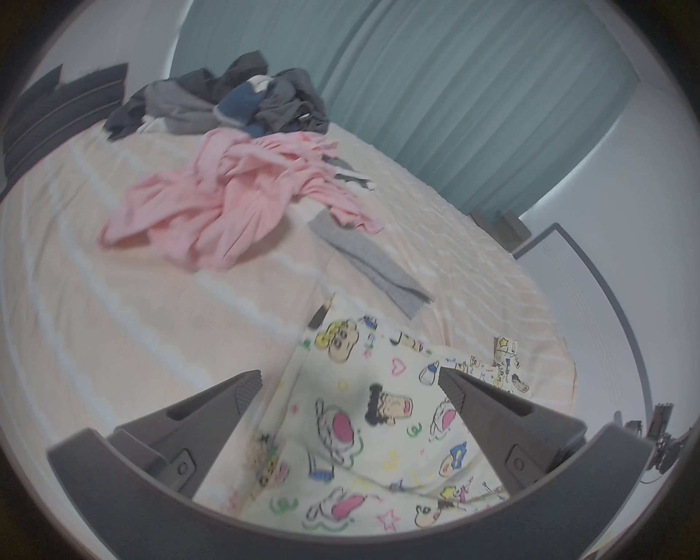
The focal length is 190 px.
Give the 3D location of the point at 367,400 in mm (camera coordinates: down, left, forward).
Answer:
(124, -19, 175)

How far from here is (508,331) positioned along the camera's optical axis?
0.441 meters

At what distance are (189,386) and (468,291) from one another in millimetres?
542

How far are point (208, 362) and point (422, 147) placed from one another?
1.419m

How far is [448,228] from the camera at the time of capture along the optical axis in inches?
25.70

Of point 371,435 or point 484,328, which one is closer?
point 371,435

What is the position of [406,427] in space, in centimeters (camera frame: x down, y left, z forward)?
(16.3, -6.3, 17.2)

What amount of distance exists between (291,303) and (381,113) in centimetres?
130.5

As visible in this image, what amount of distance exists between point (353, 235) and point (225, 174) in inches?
7.89

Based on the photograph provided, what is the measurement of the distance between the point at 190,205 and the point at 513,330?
30.90 inches

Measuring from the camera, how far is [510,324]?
47.5 cm

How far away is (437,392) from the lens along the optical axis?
0.695 ft

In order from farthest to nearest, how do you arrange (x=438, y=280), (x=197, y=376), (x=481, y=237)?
(x=481, y=237)
(x=438, y=280)
(x=197, y=376)

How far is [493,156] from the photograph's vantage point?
921 mm

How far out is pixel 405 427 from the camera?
172 mm

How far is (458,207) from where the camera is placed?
126.8cm

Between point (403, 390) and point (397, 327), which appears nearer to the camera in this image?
point (403, 390)

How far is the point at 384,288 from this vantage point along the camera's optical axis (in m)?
0.278

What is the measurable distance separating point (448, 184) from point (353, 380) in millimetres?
1439

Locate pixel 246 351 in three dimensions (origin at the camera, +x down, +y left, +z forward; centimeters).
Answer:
(6.4, 9.2, 15.1)

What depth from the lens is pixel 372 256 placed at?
11.55 inches

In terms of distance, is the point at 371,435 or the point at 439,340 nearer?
the point at 371,435

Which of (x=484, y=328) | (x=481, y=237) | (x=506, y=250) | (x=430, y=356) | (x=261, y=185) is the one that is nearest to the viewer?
(x=261, y=185)
